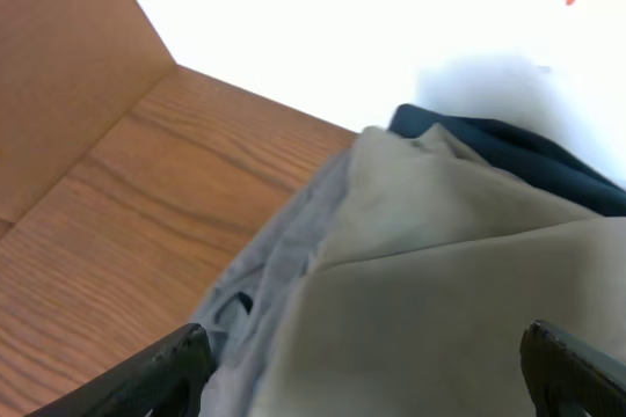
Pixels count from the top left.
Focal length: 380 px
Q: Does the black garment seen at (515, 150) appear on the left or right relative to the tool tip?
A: right
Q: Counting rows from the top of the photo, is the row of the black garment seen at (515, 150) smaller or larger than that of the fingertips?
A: smaller
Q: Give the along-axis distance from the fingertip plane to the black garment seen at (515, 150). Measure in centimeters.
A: 16.4 centimeters
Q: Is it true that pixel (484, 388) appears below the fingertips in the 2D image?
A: yes
